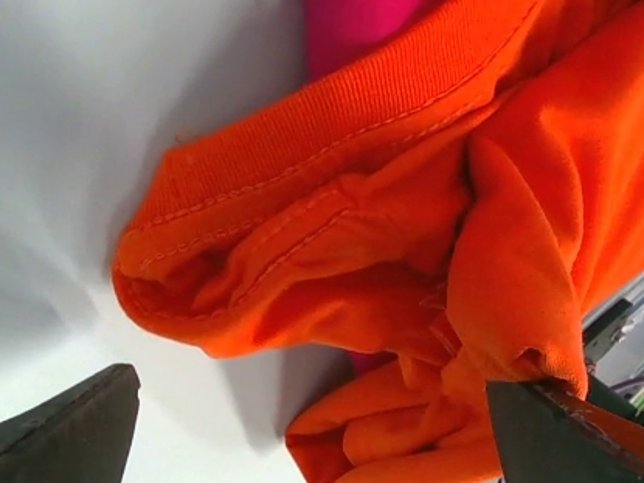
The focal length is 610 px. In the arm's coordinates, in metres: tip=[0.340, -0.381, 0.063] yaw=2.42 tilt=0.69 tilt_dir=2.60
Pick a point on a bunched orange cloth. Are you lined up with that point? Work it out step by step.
Bunched orange cloth: pixel (436, 235)
Going straight down, the gripper lands at: (264, 324)
Gap right in the image ≈ 0.044 m
Gap up in the image ≈ 0.018 m
Image right, in the arm's axes = (cos(yaw), sin(yaw)) = (cos(2.42), sin(2.42)) = (-0.751, 0.661)
Image up, in the arm's axes = (-sin(yaw), cos(yaw)) = (-0.661, -0.751)
Move = gap right · image right + gap up · image up = 0.044 · (-0.751, 0.661) + 0.018 · (-0.661, -0.751) = (-0.045, 0.016) m
Target = tip + move = (0.340, -0.381) + (-0.045, 0.016) = (0.295, -0.365) m
Length of the move = √((-0.045)² + 0.016²) = 0.048 m
Lined up (within 0.02 m)? 0.048 ≥ 0.02, so no
